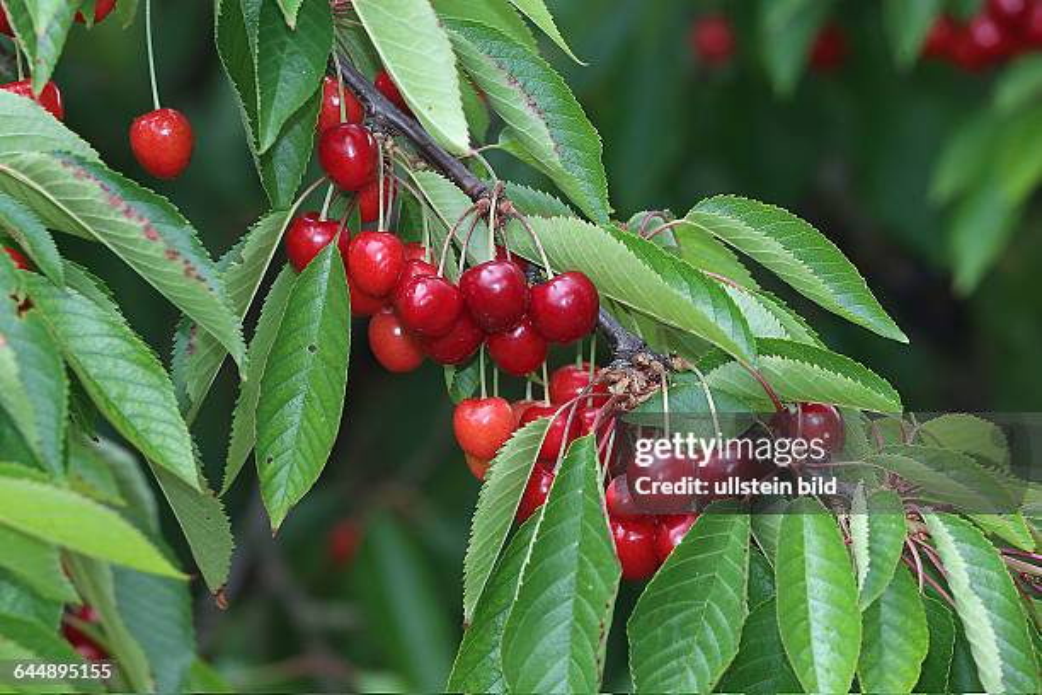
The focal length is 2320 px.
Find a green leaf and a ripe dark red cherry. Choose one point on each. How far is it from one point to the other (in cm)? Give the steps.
Green leaf: at (305, 384), depth ~ 72.7 cm
Ripe dark red cherry: at (564, 307), depth ~ 73.5 cm
Offset across the image ~ 8.5 cm
Depth offset = 73.5 - 72.7 = 0.8 cm
Distance = sqrt(offset across the image**2 + depth offset**2) = sqrt(8.5**2 + 0.8**2) = 8.5 cm
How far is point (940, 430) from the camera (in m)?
0.761
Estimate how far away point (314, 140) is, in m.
0.795
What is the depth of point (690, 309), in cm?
68.1
